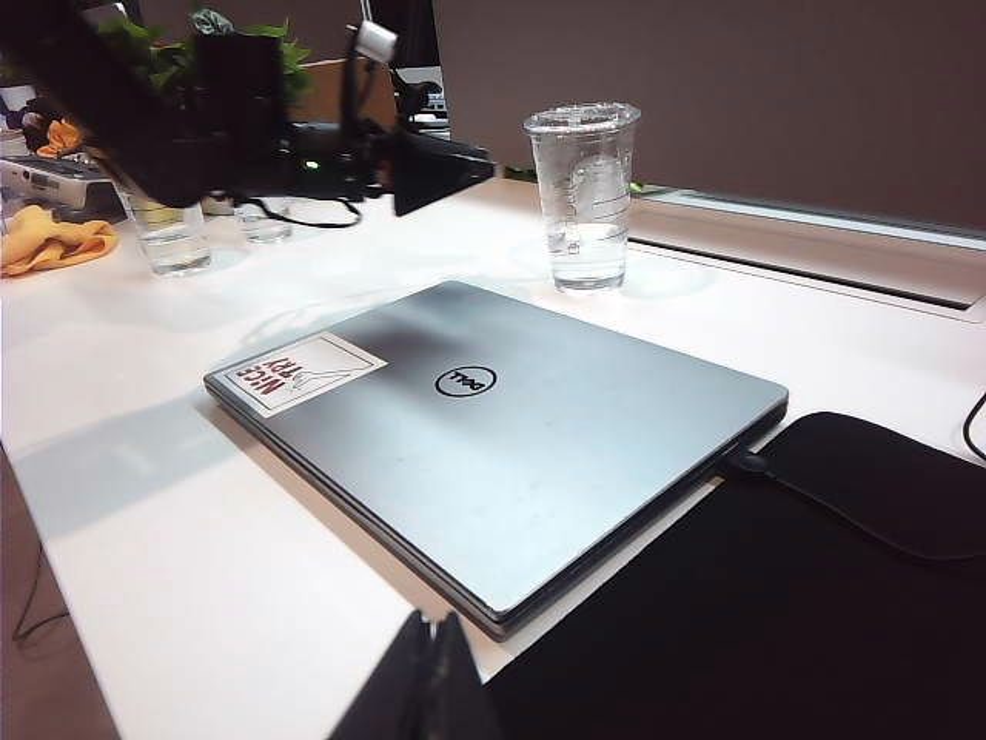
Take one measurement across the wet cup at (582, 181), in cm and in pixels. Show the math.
Physical span ≈ 15.8 cm
Endpoints: (582, 104), (582, 290)
Span in the image = 290 - 104 = 186 px
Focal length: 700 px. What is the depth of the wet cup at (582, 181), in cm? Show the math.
Distance from the camera = focal length * physical span / span in the image = 700 * 15.8 / 186 = 59.5 cm
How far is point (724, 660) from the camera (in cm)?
26.3
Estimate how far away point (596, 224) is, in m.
0.580
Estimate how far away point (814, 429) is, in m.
0.385
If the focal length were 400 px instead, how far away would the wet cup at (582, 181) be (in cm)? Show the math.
Distance from the camera = focal length * physical span / span in the image = 400 * 15.8 / 186 = 34.0 cm
